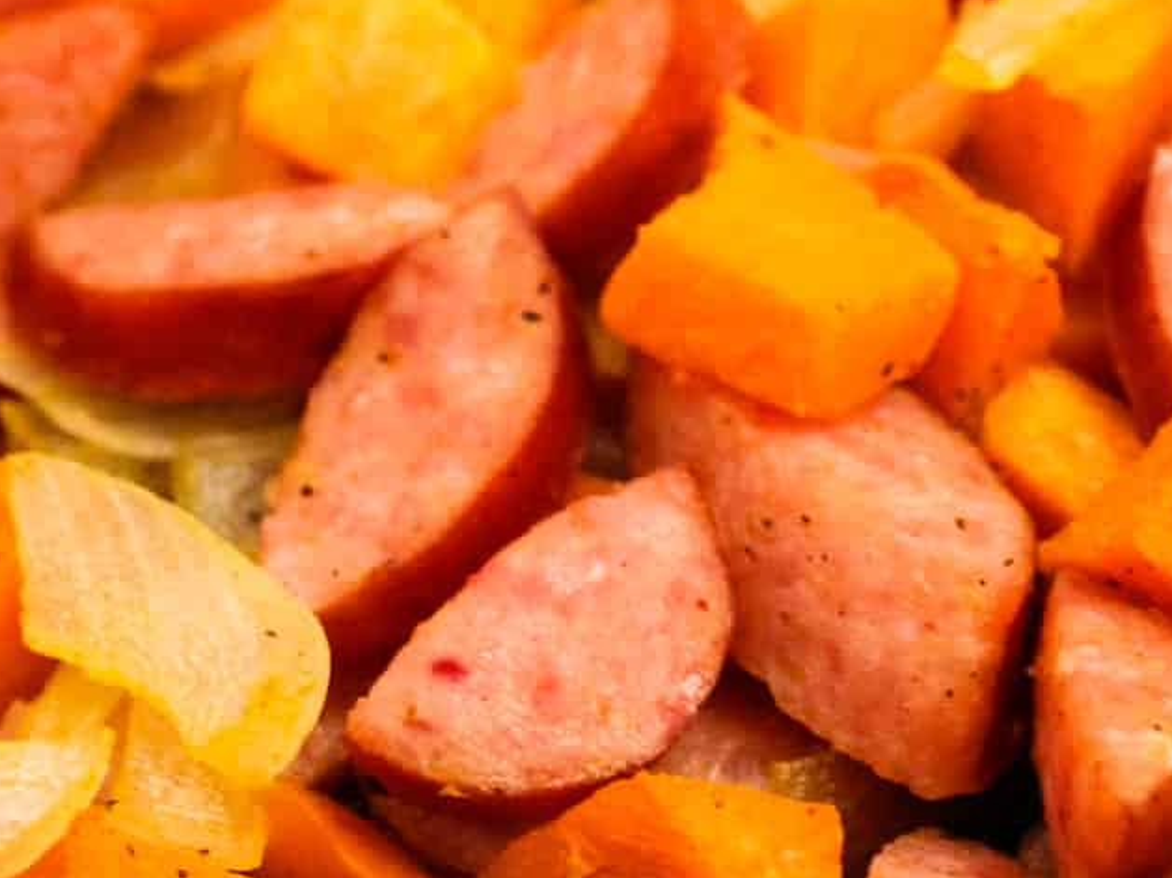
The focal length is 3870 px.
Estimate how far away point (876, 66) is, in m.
0.336
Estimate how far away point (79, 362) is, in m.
0.323
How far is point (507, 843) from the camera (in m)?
0.290
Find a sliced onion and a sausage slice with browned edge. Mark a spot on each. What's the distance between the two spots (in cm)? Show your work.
Sliced onion: at (166, 616), depth ≈ 29.6 cm
Sausage slice with browned edge: at (431, 427), depth ≈ 30.9 cm
Gap across the image ≈ 2.3 cm
Depth gap = 30.9 - 29.6 = 1.3 cm
Distance = √(gap across the image² + depth gap²) = √(2.3² + 1.3²) = 2.6 cm
